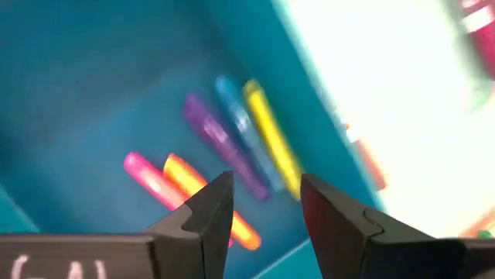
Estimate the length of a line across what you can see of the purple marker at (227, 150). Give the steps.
Real size ≈ 8.6 cm
Edge pixels: (186, 101), (266, 198)
Size in the image = √((266 − 186)² + (198 − 101)²) = 126 px
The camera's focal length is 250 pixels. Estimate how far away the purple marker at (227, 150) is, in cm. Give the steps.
Distance = focal length × real size ÷ size in the image = 250 × 8.6 ÷ 126 = 17.1 cm
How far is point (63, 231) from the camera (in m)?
0.157
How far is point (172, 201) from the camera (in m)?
0.157
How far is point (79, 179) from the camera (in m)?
0.155
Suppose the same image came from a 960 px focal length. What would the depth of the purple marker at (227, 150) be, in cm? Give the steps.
Distance = focal length × real size ÷ size in the image = 960 × 8.6 ÷ 126 = 65.5 cm
